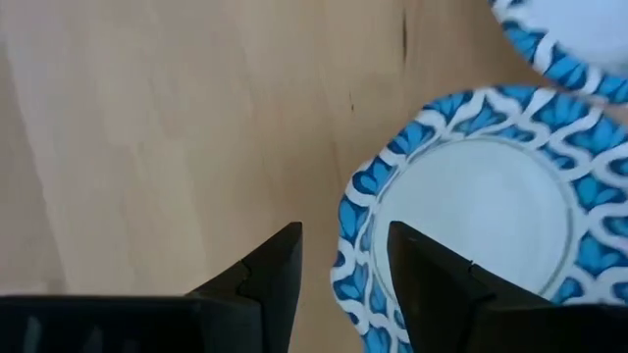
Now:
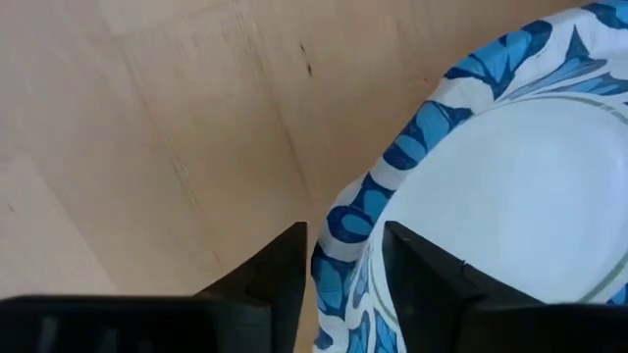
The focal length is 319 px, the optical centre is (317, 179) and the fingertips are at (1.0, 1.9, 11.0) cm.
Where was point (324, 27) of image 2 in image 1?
[364, 86]
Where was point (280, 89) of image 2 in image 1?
[334, 118]
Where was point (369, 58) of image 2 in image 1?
[388, 106]
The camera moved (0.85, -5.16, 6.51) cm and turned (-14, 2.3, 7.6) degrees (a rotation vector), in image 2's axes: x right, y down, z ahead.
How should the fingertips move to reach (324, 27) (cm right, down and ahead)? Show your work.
Match in image 1: (364, 86)
Lens distortion: small
With the camera's turn undone = (364, 86) rotated by (14, -2.3, -7.6) degrees = (336, -12)
Disparity in y = -12 - 27 = -39 px
Pixels from centre = -12 - 179 = -191 px
Depth = (focal length * move down - pixels from centre * move ahead) / disparity = (319 * (-5.16) - (-191) * 6.51) / (-39) = (-1646.04 - (-1243.41)) / (-39) = -402.63 / (-39) = 10.3 cm
Right of the camera = (x - centre x) * depth / focal length = (324 - 317) * 10.3 / 319 = 0.2 cm
Down from the camera = (y - centre y) * depth / focal length = (27 - 179) * 10.3 / 319 = -4.9 cm
Offset = (right, down, depth) - fingertips = (0.2, -4.9, 10.3) - (1.0, 1.9, 11.0) = (-0.8, -6.8, -0.7) cm
Is that point where the fingertips would close? no
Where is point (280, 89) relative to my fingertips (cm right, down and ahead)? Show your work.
Match in image 1: (334, 118)
Lens distortion: small
With the camera's turn undone = (334, 118) rotated by (14, -2.3, -7.6) degrees = (308, 31)
Disparity in y = 31 - 89 = -58 px
Pixels from centre = 31 - 179 = -148 px
Depth = (focal length * move down - pixels from centre * move ahead) / disparity = (319 * (-5.16) - (-148) * 6.51) / (-58) = (-1646.04 - (-963.48)) / (-58) = -682.56 / (-58) = 11.8 cm
Right of the camera = (x - centre x) * depth / focal length = (280 - 317) * 11.8 / 319 = -1.4 cm
Down from the camera = (y - centre y) * depth / focal length = (89 - 179) * 11.8 / 319 = -3.3 cm
Offset = (right, down, depth) - fingertips = (-1.4, -3.3, 11.8) - (1.0, 1.9, 11.0) = (-2.4, -5.2, 0.8) cm
Is that point where the fingertips would close? no
